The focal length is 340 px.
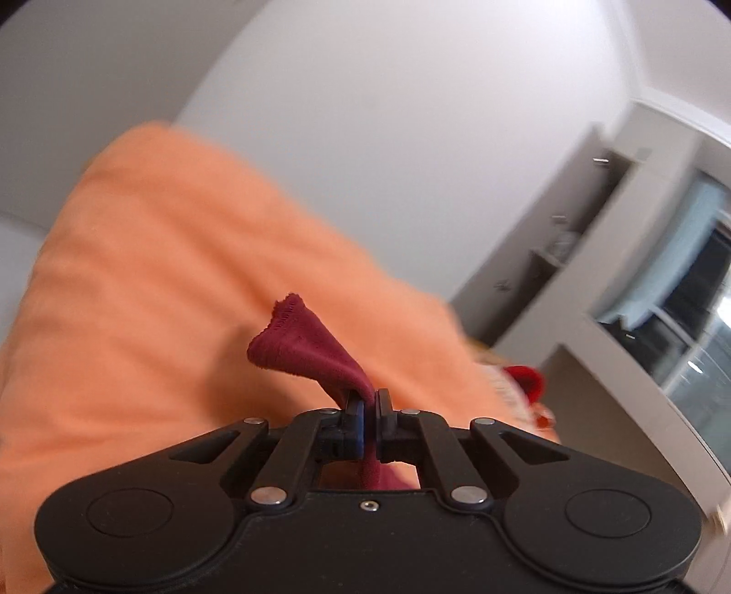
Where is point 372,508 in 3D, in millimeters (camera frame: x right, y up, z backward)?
(0, -38, -60)

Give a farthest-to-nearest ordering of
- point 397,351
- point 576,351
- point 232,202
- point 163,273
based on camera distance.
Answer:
point 576,351 → point 397,351 → point 232,202 → point 163,273

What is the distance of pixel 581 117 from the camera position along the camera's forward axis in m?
1.45

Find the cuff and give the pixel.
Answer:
(302, 347)

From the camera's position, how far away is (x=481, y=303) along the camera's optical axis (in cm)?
204.8

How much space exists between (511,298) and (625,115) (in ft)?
5.35

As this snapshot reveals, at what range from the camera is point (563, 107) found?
136.8 centimetres

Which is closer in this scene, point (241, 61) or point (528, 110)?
point (241, 61)

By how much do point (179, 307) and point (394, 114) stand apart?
122.7 cm

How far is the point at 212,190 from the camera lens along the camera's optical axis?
283mm

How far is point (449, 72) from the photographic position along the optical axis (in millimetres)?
1081

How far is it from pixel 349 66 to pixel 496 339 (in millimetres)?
1997

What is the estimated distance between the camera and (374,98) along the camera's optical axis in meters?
1.06

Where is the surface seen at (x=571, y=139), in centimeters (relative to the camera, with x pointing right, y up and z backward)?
(114.0, 102.4, -152.6)

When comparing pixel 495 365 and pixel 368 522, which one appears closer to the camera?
pixel 368 522

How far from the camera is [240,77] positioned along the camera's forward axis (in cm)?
81.8

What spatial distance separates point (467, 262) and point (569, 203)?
85.0 cm

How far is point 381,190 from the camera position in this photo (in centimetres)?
132.9
